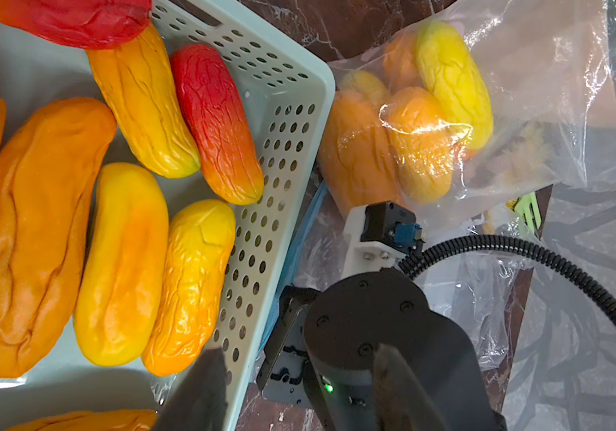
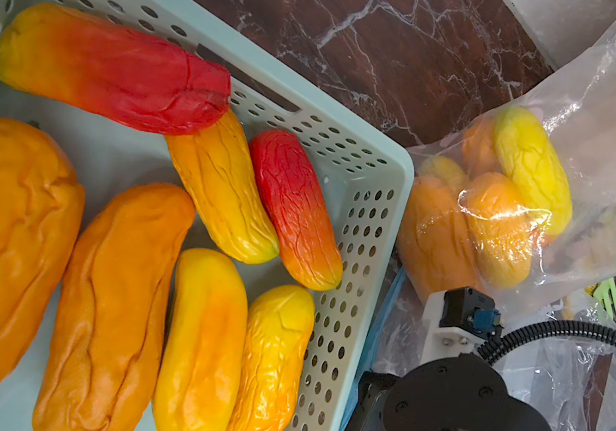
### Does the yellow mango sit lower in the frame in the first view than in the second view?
no

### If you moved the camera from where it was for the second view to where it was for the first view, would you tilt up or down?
down

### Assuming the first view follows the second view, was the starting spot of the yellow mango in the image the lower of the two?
yes

